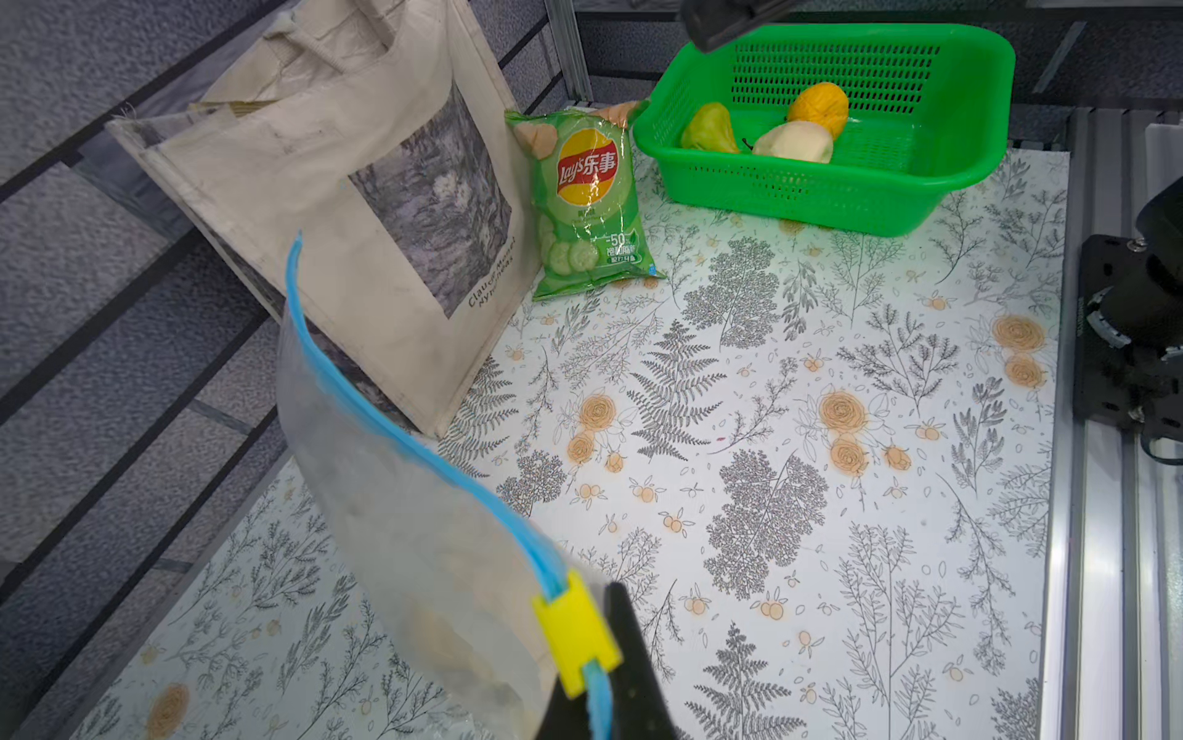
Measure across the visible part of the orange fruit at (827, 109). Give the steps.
True span ≈ 6.6 cm
Endpoints: (798, 97), (848, 118)
Apparent span = √((848 - 798)² + (118 - 97)²) = 54 px
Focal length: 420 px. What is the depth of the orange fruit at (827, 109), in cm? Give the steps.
Distance from the camera = focal length × true span / apparent span = 420 × 6.6 / 54 = 51.3 cm
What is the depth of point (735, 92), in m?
0.63
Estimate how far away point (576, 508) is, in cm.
40.1
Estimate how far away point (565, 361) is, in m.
0.49
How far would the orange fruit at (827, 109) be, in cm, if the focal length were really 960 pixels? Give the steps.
Distance from the camera = focal length × true span / apparent span = 960 × 6.6 / 54 = 117.3 cm
